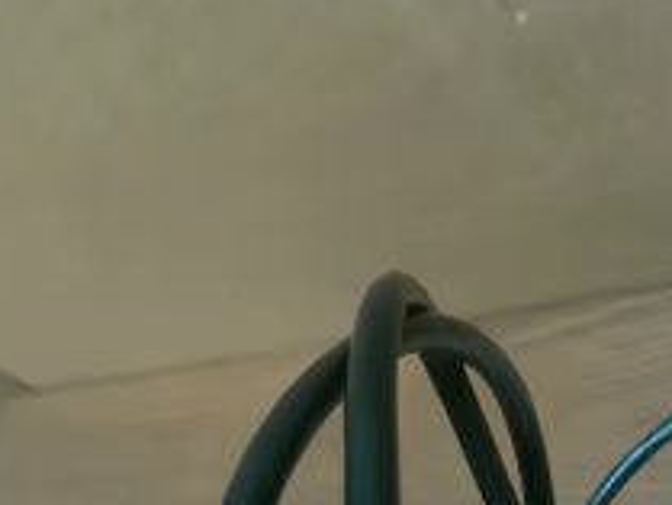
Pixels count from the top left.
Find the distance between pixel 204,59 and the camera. 525 millimetres.
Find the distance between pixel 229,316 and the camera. 782 millimetres.
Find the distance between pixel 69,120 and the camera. 598 millimetres.
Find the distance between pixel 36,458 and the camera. 995 millimetres.
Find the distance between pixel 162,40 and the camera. 516 millimetres.
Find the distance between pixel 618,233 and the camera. 582 millimetres.
